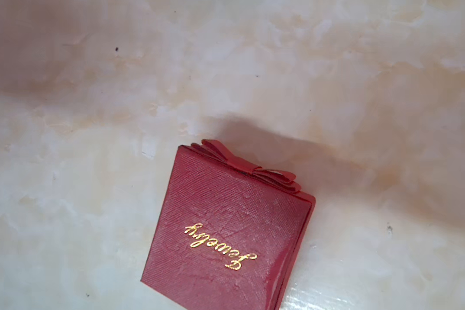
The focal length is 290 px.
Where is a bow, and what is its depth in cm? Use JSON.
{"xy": [211, 148], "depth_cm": 16.7}
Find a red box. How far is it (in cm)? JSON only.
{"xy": [237, 211], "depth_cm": 15.5}
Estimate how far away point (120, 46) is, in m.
0.218
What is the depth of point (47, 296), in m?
0.244
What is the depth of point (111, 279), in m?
0.226
